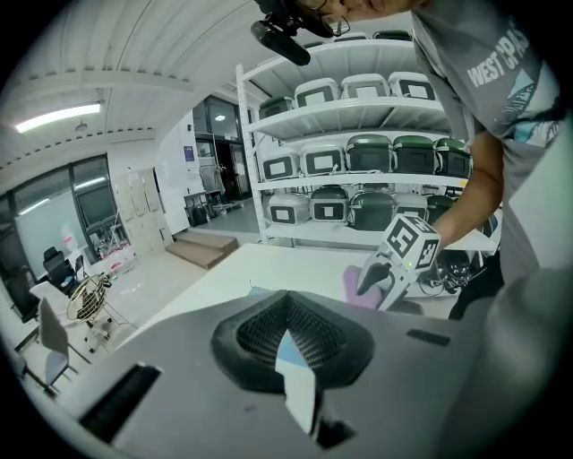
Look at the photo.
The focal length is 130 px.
The distance between the lens and the surface at (348,135) is 1.04 m.
The surface at (223,229) lies at roughly 2.37 m from the camera.
Comparing the surface at (212,240) and the surface at (391,305), the more distant object is the surface at (212,240).
Relative to the camera, the surface at (239,187) sits at a depth of 5.43 m.
Of the surface at (255,190) and the surface at (226,190), the more remote from the camera is the surface at (226,190).
Taking depth into account, the surface at (239,187) and the surface at (226,190) are 0.80 m apart.
